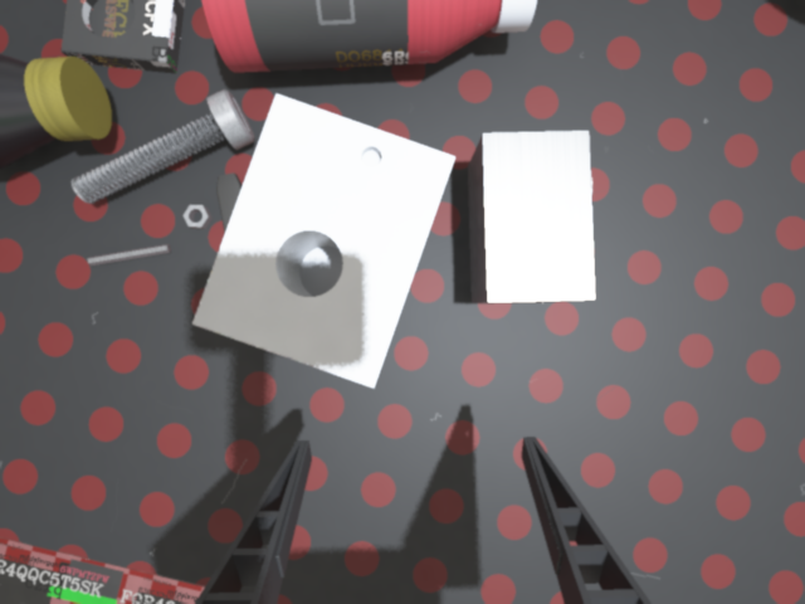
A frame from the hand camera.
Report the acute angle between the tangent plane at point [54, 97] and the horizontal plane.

22°.

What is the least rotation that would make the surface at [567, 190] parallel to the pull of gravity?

90°.

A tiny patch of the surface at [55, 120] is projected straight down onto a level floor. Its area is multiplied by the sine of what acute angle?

37°.

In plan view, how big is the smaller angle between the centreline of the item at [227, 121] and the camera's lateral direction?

26°.

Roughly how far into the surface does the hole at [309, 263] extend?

3 cm.

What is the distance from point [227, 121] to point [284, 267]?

8 cm.

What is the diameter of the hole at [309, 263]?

2 cm.

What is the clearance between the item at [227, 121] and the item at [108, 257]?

2 cm.

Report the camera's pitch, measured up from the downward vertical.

1°.

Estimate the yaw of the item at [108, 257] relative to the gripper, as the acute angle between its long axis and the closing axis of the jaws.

8°.

